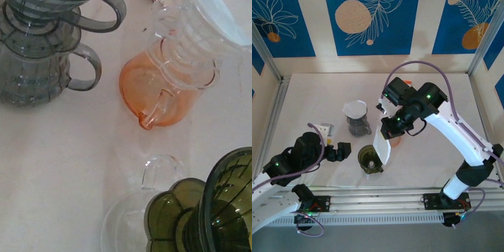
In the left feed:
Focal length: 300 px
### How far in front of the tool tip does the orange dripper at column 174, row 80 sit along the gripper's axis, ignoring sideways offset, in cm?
22.2 centimetres.

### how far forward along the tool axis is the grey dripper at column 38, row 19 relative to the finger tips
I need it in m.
0.176 metres.

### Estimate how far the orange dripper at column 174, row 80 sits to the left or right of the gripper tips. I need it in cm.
7.4 centimetres to the right.

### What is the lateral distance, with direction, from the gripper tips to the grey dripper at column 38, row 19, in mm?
51 millimetres to the left.

